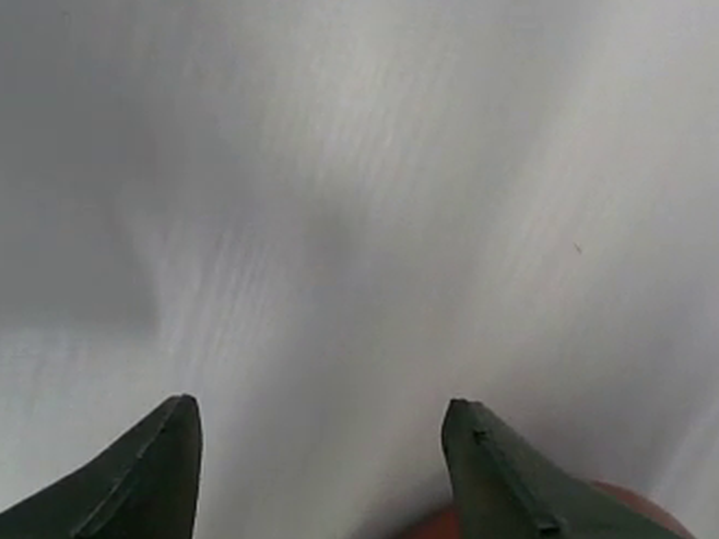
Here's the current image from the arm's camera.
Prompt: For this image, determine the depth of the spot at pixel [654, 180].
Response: 7.9 in

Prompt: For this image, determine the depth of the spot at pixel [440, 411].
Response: 8.2 in

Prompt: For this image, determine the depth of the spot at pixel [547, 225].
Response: 7.5 in

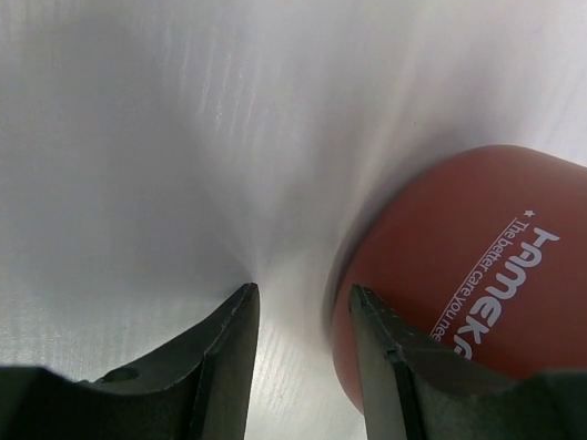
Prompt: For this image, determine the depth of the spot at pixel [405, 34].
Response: 5.4 in

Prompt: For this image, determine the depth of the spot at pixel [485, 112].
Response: 7.3 in

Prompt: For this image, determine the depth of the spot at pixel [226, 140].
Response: 4.6 in

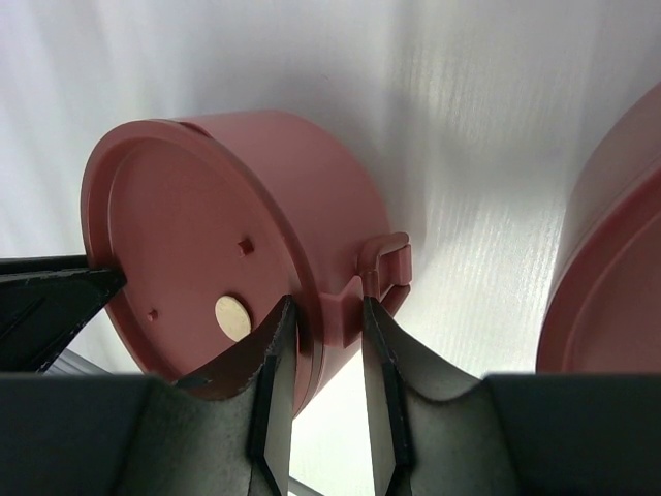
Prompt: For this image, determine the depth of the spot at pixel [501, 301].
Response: 7.7 in

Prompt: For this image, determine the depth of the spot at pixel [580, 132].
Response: 5.9 in

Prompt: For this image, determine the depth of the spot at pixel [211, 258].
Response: 6.6 in

